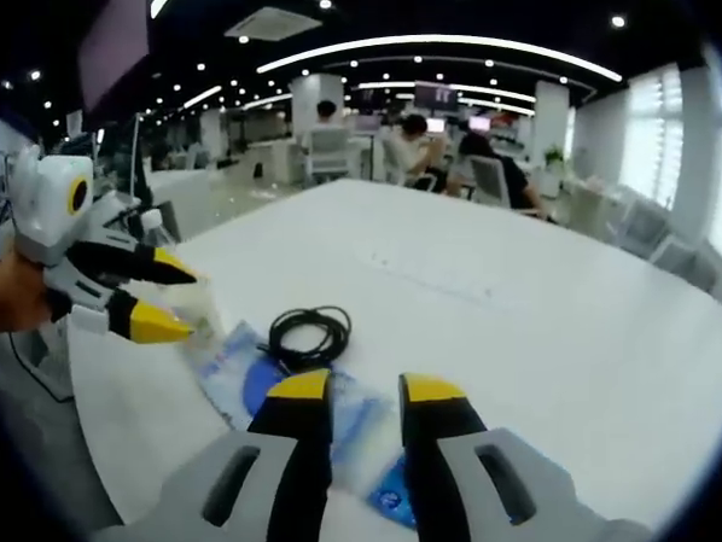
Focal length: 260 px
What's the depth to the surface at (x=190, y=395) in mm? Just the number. 230
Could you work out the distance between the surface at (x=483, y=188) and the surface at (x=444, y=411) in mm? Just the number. 1860
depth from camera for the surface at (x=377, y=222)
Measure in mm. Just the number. 678
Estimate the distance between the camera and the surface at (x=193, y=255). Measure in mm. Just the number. 520
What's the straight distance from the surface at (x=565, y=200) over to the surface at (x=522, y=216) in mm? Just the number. 2490
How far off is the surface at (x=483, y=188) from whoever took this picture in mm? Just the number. 1613
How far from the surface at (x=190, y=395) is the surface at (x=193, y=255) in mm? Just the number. 396
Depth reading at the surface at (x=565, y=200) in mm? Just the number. 2287
